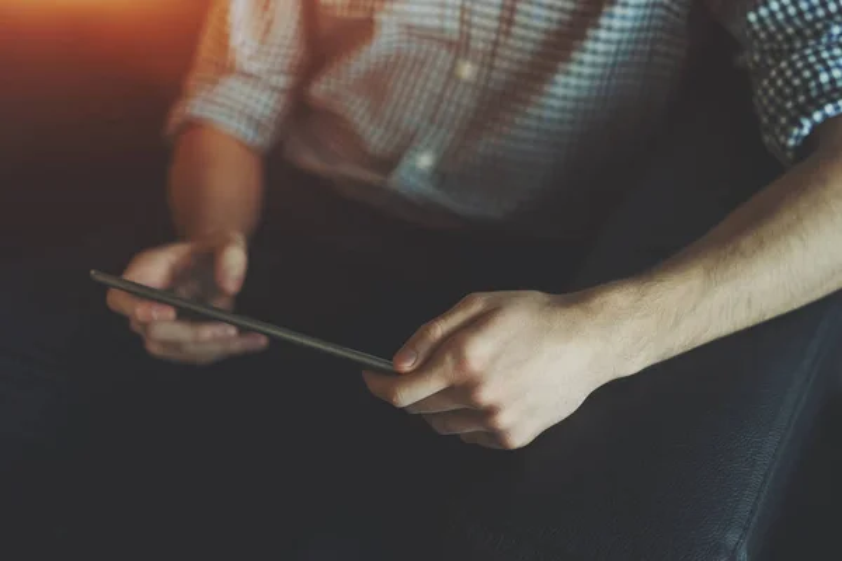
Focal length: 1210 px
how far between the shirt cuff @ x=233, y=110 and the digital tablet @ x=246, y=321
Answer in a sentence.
The Euclidean distance from the shirt cuff @ x=233, y=110 to the digital tablet @ x=246, y=321 measures 36.6 cm.
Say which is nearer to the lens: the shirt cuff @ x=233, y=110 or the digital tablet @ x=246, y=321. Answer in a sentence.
The nearer to the camera, of the shirt cuff @ x=233, y=110 and the digital tablet @ x=246, y=321, is the digital tablet.
